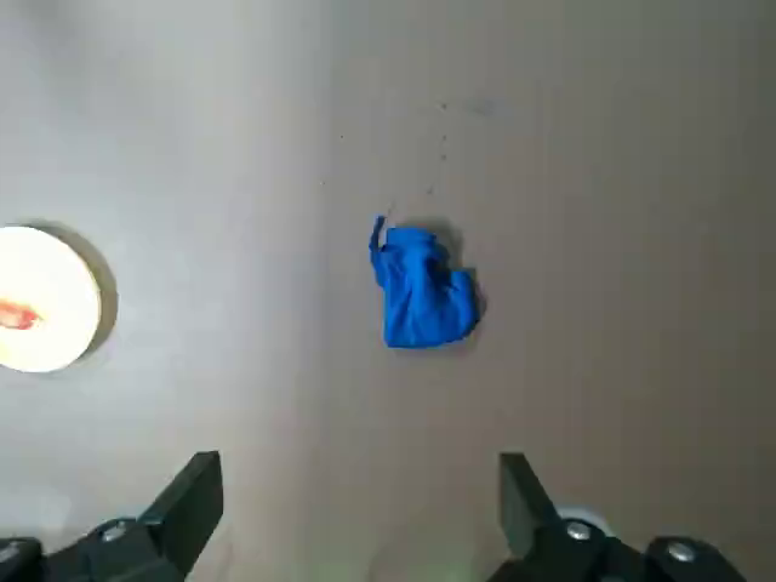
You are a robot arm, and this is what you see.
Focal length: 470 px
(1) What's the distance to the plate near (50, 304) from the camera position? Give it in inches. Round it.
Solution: roughly 23 in
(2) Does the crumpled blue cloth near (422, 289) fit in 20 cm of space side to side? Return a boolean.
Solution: true
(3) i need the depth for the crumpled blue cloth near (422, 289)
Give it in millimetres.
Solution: roughly 535 mm
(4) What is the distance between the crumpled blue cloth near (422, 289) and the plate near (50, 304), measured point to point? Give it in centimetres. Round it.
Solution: roughly 47 cm
